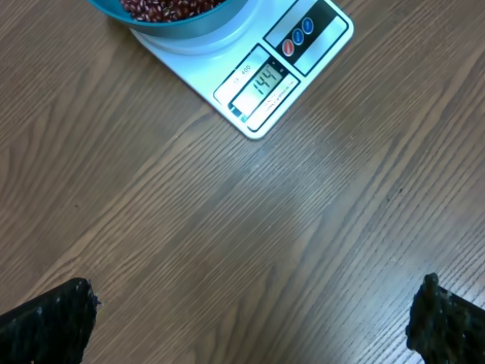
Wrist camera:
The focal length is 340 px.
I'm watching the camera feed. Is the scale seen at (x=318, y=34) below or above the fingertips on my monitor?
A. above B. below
A.
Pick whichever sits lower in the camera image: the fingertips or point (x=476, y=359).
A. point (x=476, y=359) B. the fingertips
A.
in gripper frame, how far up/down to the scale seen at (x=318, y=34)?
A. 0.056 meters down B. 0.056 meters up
B.
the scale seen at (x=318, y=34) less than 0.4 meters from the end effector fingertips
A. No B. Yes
B.
